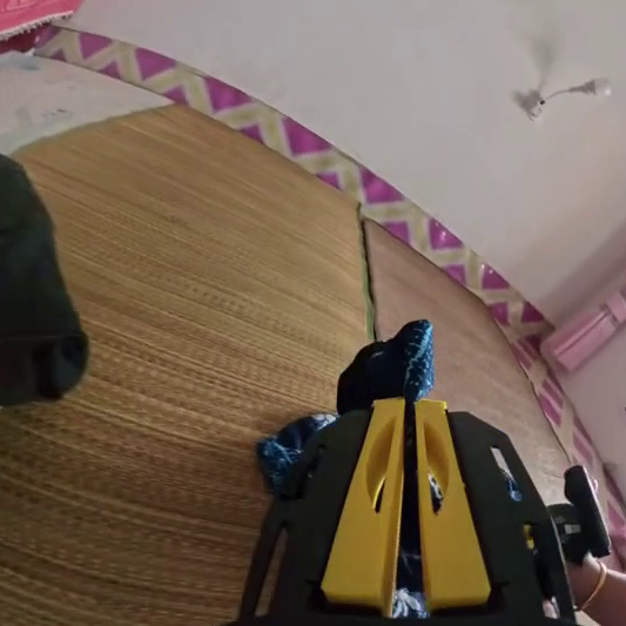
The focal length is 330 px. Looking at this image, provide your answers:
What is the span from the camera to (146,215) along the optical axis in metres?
0.70

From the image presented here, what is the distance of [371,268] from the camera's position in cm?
118.9

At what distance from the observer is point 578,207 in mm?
1540

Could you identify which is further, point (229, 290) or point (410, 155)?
point (410, 155)

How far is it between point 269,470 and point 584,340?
7.057 ft

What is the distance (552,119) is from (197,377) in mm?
1960

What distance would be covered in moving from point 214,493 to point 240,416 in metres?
0.13

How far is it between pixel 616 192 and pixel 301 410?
220.8 centimetres

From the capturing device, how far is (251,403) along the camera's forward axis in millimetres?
487

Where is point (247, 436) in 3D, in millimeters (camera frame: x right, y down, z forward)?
(-95, 160, 434)

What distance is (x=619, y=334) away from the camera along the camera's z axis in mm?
1517

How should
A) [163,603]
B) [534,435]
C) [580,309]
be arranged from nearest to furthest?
[163,603] < [534,435] < [580,309]

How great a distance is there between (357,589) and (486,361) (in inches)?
53.42

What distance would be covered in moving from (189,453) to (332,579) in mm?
372

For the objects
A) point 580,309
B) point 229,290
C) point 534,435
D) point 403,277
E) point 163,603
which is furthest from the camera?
point 580,309

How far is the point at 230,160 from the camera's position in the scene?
1.21m

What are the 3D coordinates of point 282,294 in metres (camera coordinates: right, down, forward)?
(-0.067, -0.042, 0.751)

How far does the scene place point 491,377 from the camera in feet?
3.64

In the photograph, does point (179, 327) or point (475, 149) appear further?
point (475, 149)

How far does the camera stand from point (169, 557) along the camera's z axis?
10.60 inches

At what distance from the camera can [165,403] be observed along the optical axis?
1.371ft

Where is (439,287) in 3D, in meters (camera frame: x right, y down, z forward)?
(0.609, -0.143, 1.565)

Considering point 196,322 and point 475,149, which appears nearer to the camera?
point 196,322
